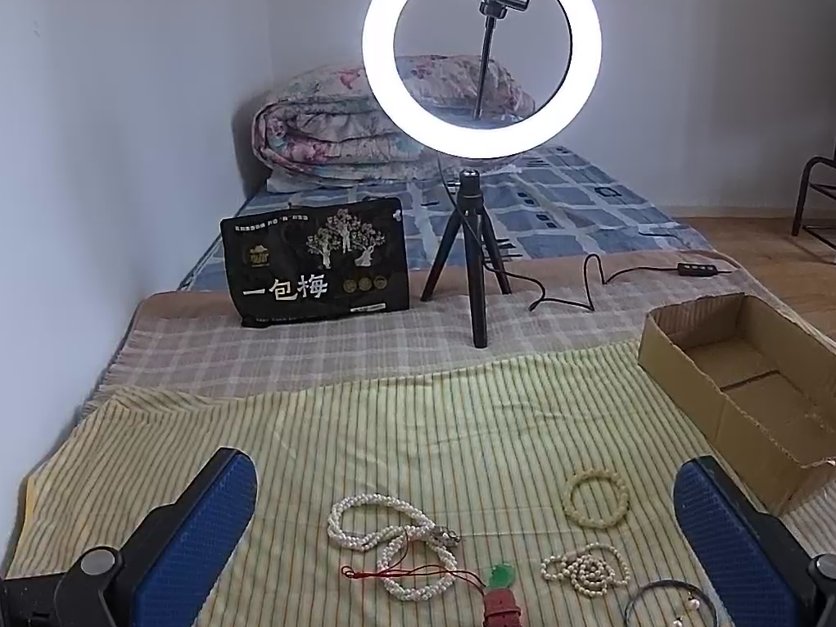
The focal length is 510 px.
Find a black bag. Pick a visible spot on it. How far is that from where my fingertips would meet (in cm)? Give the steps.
Where the fingertips would meet: at (459, 444), depth ≈ 13.1 cm
Black bag: at (301, 263), depth ≈ 61.6 cm
Forward = object depth − fingertip depth = 61.6 − 13.1 = 48.5 cm
Right of the fingertips ≈ -20.1 cm
Down from the fingertips ≈ -9.6 cm
Total distance = √(forward² + right² + down²) = √(48.5² + (-20.1)² + (-9.6)²) = 53.4 cm
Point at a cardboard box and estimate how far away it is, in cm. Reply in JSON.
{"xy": [779, 403], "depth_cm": 45.7}
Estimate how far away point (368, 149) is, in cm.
123.9
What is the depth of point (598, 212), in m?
1.089
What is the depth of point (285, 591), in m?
0.306
